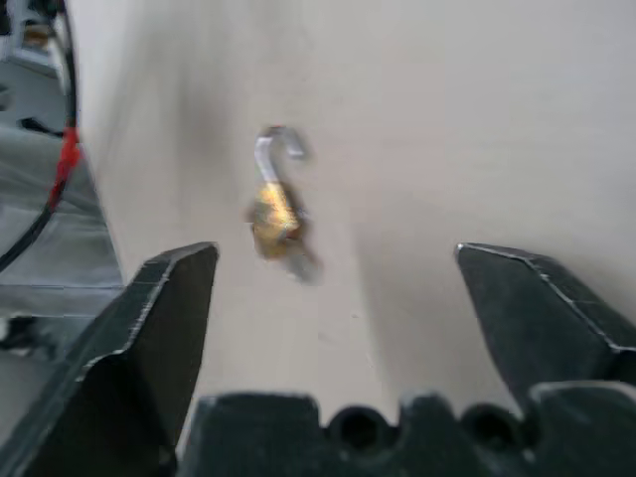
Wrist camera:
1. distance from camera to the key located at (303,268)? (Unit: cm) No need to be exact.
Roughly 15cm.
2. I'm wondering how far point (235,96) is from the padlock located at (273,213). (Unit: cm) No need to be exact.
Best guess: 7cm.
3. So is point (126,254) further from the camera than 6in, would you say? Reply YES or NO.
YES
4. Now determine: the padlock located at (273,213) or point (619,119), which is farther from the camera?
I'd go with the padlock located at (273,213).
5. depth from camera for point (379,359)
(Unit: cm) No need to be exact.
The depth is 12cm.
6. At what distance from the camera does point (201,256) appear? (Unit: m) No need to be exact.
It's roughly 0.09m from the lens.
